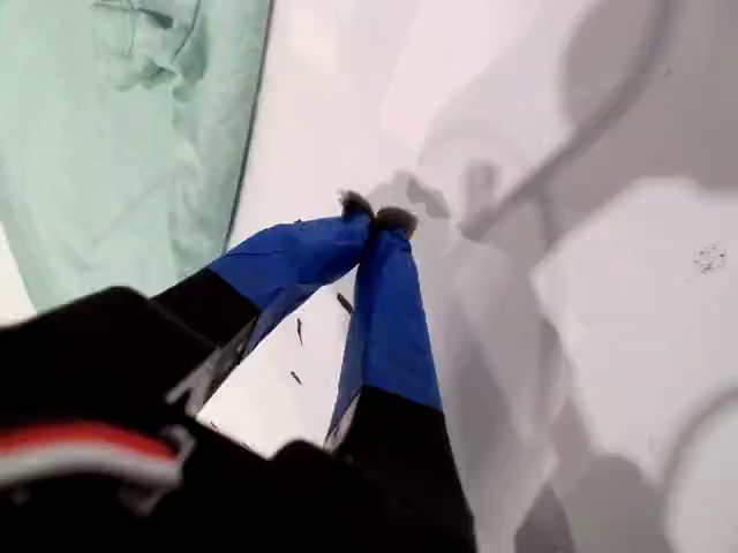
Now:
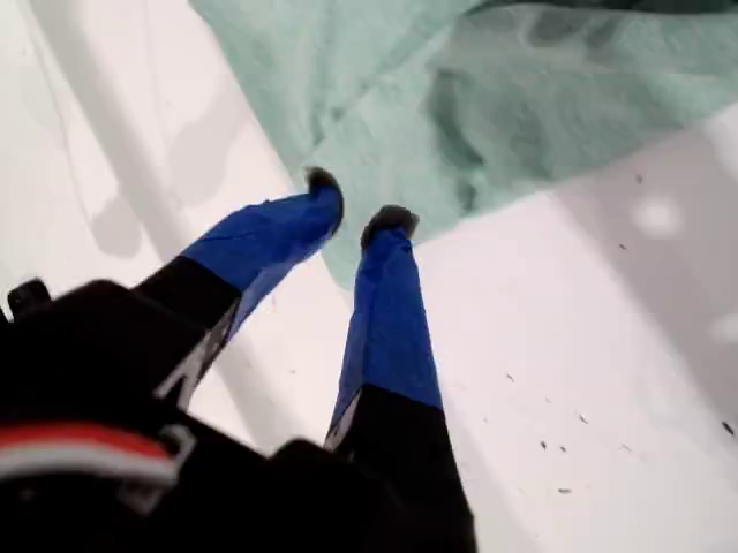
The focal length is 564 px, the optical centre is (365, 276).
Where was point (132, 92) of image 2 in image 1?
out of view
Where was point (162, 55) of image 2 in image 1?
out of view
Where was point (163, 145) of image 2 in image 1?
out of view
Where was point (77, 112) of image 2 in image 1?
out of view
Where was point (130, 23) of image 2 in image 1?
out of view
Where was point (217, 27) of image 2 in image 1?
out of view
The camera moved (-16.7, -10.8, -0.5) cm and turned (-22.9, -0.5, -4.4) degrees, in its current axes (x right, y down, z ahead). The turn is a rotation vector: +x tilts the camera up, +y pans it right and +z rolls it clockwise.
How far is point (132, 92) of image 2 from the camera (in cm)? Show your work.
Same point in image 1: out of view, so can't triangulate
Estimated depth ≈ 36.6 cm
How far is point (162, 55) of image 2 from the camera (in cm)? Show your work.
Same point in image 1: out of view, so can't triangulate
Estimated depth ≈ 33.5 cm
